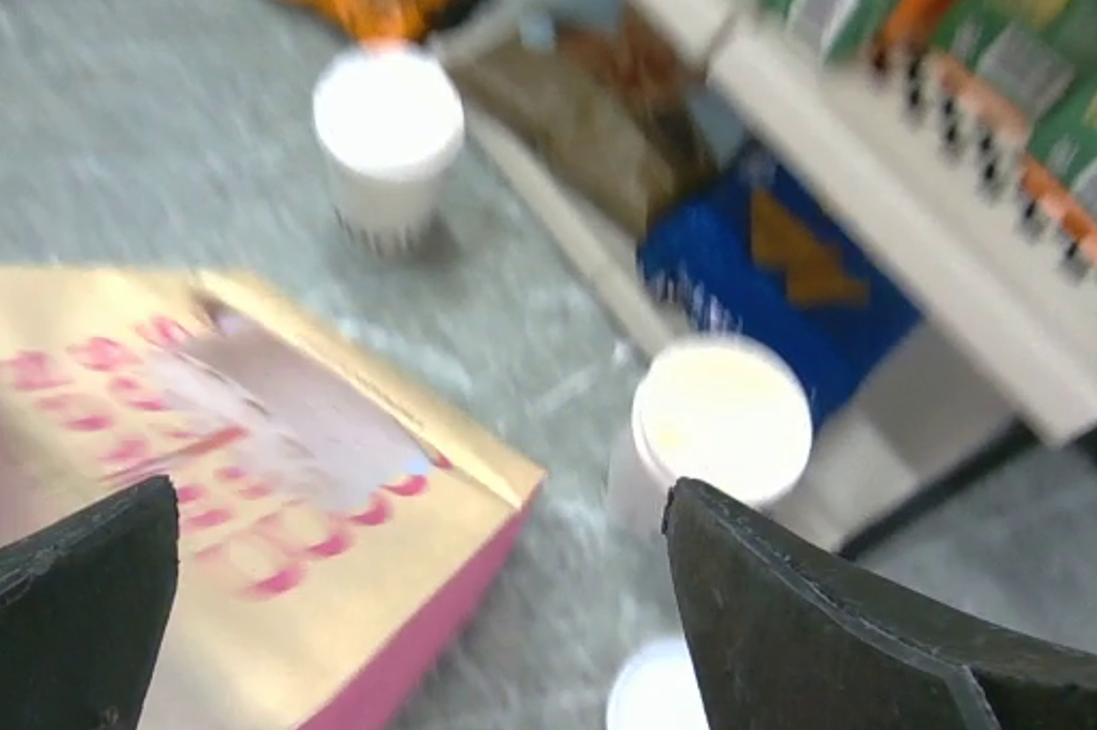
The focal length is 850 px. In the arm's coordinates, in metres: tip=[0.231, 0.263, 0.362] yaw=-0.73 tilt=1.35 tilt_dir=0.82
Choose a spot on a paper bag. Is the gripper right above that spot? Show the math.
Paper bag: at (353, 514)
Where the gripper would land: (390, 650)
Gap right in the picture ≈ -0.015 m
Gap up in the picture ≈ 0.056 m
Picture right, in the arm's axes = (cos(yaw), sin(yaw)) = (cos(-0.73), sin(-0.73)) = (0.745, -0.667)
Picture up, in the arm's axes = (-sin(yaw), cos(yaw)) = (0.667, 0.745)
Move = gap right · picture right + gap up · picture up = -0.015 · (0.745, -0.667) + 0.056 · (0.667, 0.745) = (0.026, 0.052) m
Target = tip + move = (0.231, 0.263) + (0.026, 0.052) = (0.257, 0.315) m
Length of the move = √(0.026² + 0.052²) = 0.058 m
Lined up (within 0.02 m)? 0.058 ≥ 0.02, so no
